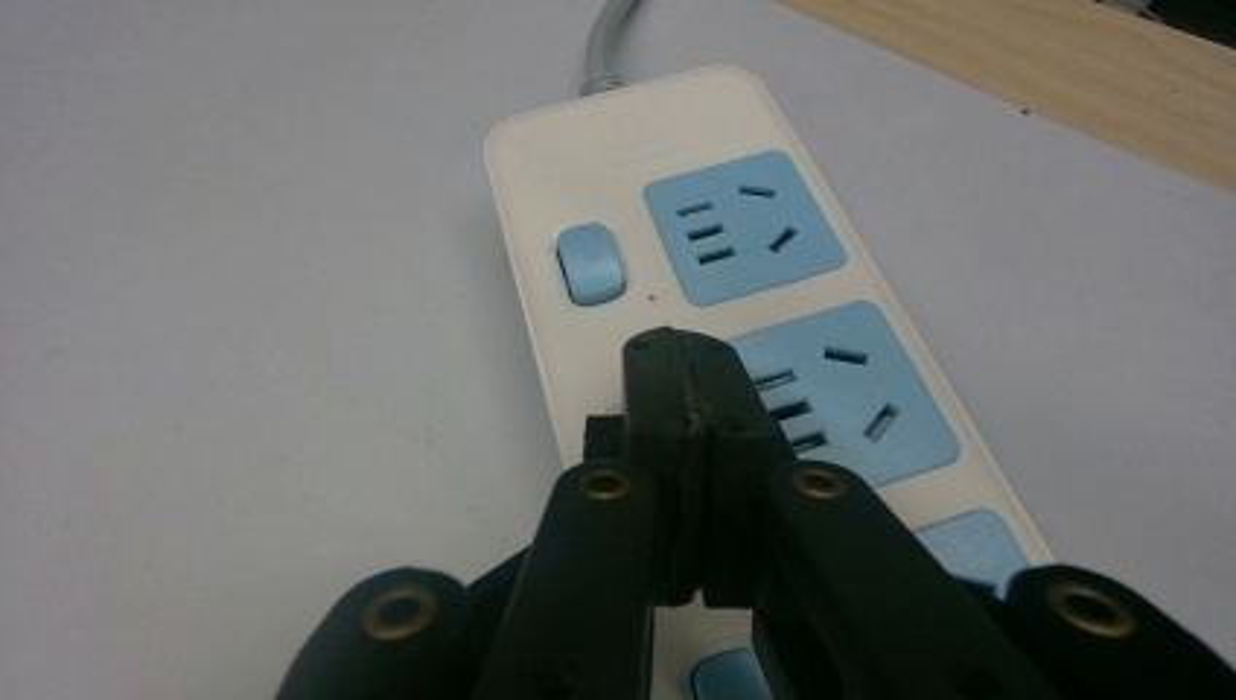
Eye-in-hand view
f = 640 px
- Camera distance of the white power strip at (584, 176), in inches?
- 5.6 in
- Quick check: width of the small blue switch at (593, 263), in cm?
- 1.2 cm
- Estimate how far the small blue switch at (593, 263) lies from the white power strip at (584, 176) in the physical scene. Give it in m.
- 0.026 m
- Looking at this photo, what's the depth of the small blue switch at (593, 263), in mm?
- 127 mm
